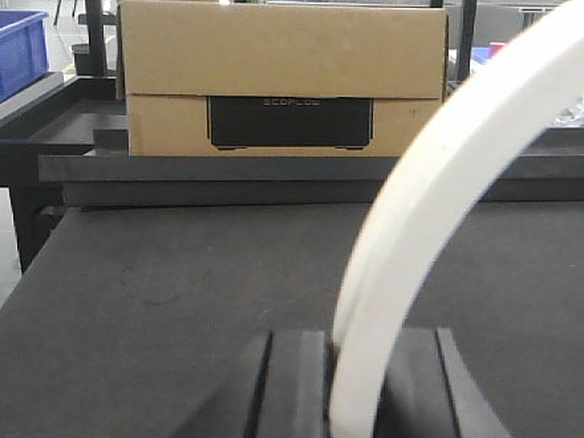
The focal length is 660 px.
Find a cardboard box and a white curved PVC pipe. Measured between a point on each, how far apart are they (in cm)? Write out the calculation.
Cardboard box: at (239, 81), depth: about 93.5 cm
White curved PVC pipe: at (490, 121), depth: about 8.0 cm
Difference in the image plane: about 21.6 cm
Depth difference = 93.5 - 8.0 = 85.5 cm
Distance = sqrt(difference in the image plane^2 + depth difference^2) = sqrt(21.6^2 + 85.5^2) = 88.2 cm
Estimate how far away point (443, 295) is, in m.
0.759
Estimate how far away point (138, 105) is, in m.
0.928
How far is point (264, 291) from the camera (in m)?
0.754
